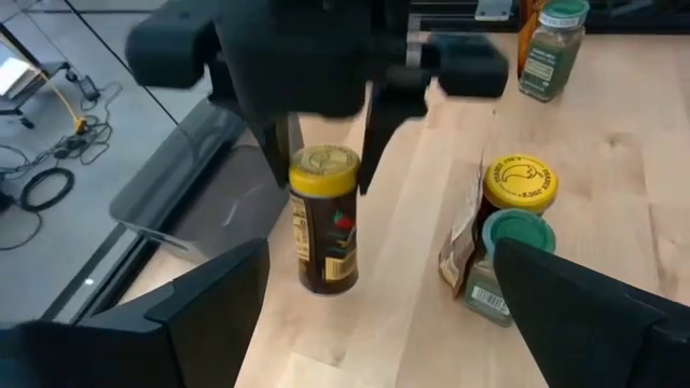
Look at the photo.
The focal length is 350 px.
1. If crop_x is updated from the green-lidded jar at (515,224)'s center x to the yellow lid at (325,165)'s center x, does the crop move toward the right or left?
left
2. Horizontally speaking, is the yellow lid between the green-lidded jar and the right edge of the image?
no
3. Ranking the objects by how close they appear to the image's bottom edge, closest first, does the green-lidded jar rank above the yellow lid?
yes
